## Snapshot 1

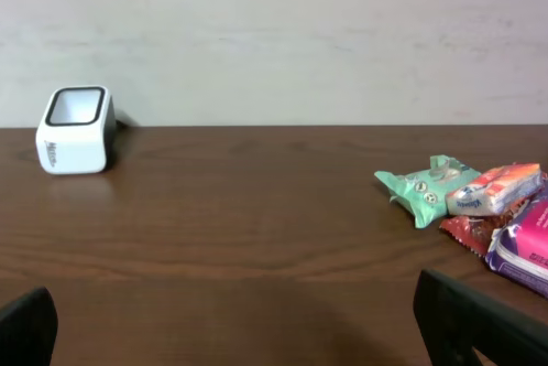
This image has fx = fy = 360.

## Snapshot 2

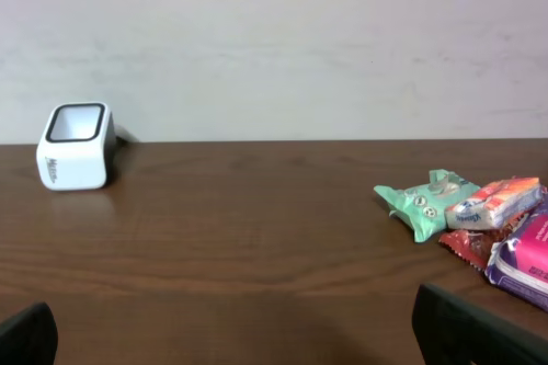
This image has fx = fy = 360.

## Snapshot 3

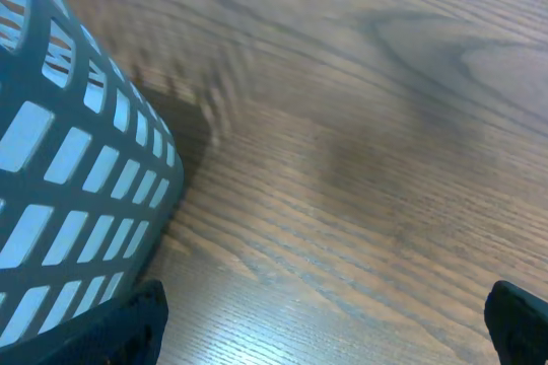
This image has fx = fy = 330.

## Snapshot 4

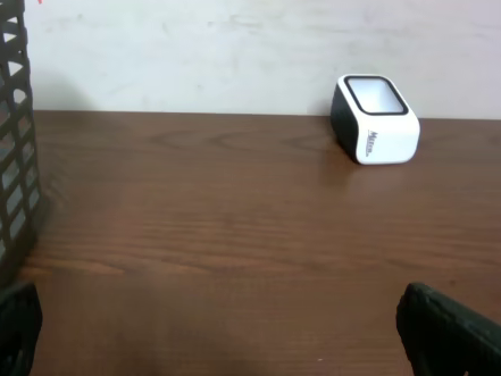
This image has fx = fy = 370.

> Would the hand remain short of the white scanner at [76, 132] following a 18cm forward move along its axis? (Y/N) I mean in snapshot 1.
Y
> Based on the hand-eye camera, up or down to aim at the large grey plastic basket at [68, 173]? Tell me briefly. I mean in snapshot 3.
Looks like up.
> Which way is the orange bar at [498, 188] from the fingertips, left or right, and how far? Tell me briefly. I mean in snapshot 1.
Around 25.6cm right.
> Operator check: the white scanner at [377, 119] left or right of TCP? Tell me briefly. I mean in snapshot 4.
Right!
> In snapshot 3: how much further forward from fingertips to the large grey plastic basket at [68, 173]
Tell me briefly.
5.5cm from the fingertips.
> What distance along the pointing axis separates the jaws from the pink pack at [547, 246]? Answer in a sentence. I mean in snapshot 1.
I'd say 16.5cm.
